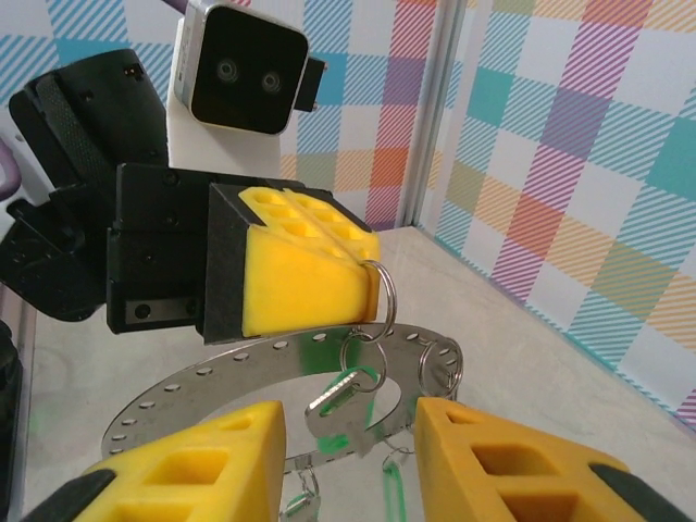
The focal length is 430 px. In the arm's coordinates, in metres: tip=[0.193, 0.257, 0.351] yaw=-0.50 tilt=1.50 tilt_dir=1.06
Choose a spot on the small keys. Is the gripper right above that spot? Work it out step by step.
Small keys: pixel (338, 394)
Spot straight below the gripper: below the image
Gap right in the image ≈ -0.001 m
Gap up in the image ≈ 0.028 m
Image right, in the arm's axes = (cos(yaw), sin(yaw)) = (cos(-0.50), sin(-0.50)) = (0.878, -0.479)
Image up, in the arm's axes = (-sin(yaw), cos(yaw)) = (0.479, 0.878)
Move = gap right × image right + gap up × image up = -0.001 × (0.878, -0.479) + 0.028 × (0.479, 0.878) = (0.013, 0.025) m
Goal = tip + move = (0.193, 0.257) + (0.013, 0.025) = (0.206, 0.282) m
Distance to move = √(0.013² + 0.025²) = 0.028 m
Lined up (within 0.02 m)? 0.028 ≥ 0.02, so no
